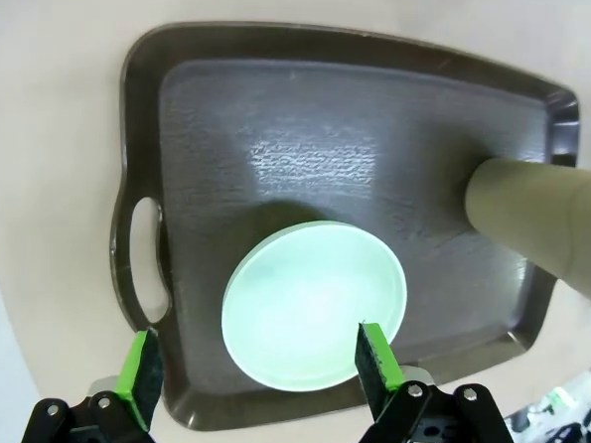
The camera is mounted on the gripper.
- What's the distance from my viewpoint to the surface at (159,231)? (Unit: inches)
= 8.7
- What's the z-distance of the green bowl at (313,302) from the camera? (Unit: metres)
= 0.217
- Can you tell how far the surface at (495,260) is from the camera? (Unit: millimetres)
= 307
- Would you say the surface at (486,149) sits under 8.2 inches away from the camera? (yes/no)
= No
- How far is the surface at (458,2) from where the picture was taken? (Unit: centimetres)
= 23.8
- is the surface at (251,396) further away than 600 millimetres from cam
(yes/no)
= No
